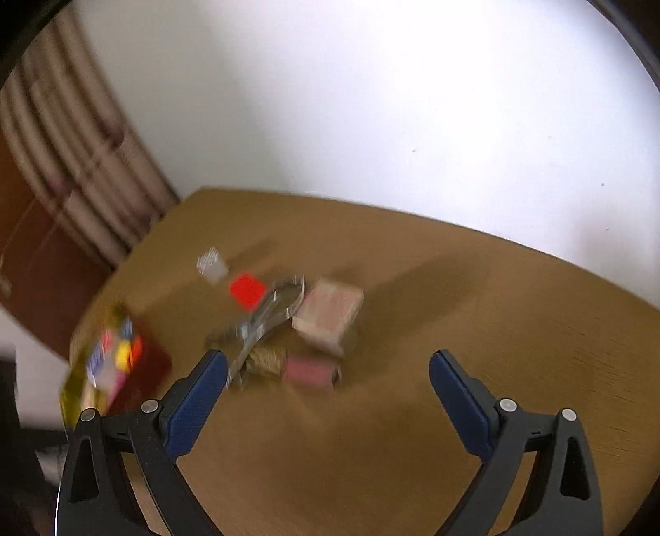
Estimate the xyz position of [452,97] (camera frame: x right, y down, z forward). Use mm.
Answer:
(107, -164, 161)

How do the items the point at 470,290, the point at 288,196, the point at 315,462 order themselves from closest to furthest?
1. the point at 315,462
2. the point at 470,290
3. the point at 288,196

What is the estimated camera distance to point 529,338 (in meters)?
0.170

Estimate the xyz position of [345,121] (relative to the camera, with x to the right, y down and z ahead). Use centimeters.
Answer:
(1.7, -18.4, 24.9)

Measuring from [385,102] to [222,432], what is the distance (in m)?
0.364

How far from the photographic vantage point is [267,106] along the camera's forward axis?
0.285 metres

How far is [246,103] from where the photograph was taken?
0.296m

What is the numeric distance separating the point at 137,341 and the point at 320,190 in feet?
1.094

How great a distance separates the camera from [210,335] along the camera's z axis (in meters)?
0.266

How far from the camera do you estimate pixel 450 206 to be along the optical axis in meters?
0.259

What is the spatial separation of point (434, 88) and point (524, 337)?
0.235 metres

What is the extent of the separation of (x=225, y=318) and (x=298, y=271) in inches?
4.24

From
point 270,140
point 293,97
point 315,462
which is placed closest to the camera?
point 315,462

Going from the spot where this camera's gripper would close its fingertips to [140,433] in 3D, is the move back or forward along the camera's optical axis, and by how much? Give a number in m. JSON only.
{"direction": "back", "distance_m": 0.081}

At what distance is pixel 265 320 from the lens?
0.237 m

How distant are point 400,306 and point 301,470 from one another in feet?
0.565

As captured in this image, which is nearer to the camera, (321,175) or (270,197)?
(321,175)

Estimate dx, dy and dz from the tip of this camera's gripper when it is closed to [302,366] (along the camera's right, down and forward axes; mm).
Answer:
(-24, 32, 69)

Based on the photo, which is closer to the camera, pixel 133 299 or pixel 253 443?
pixel 253 443

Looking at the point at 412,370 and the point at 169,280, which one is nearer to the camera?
the point at 412,370

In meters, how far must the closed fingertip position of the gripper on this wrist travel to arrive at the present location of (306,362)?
0.080

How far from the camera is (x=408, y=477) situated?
0.141m

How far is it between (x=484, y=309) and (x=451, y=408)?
15.8 cm

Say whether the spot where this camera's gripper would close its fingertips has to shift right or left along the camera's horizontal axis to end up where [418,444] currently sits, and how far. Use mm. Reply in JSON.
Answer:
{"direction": "right", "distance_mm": 65}

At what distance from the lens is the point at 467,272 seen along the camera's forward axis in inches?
9.11

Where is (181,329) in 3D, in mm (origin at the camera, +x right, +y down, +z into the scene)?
(-203, 64, 300)

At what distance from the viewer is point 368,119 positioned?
0.761 feet
